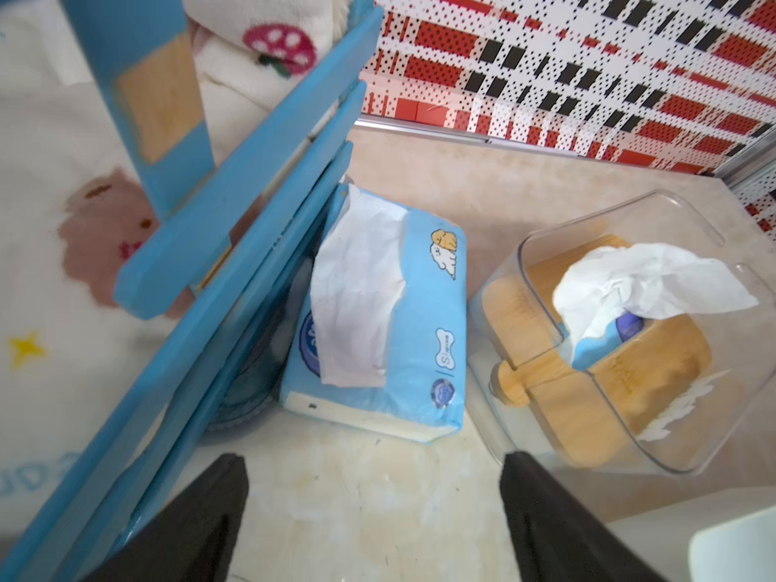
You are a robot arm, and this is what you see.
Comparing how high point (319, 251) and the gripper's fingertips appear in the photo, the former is higher.
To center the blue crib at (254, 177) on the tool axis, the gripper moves 4.0 centimeters left and 6.9 centimeters up.
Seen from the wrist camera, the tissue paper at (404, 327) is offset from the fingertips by 1.8 centimeters right.
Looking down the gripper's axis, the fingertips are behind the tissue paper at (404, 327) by 9.1 centimeters.
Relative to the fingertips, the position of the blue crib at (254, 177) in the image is higher.
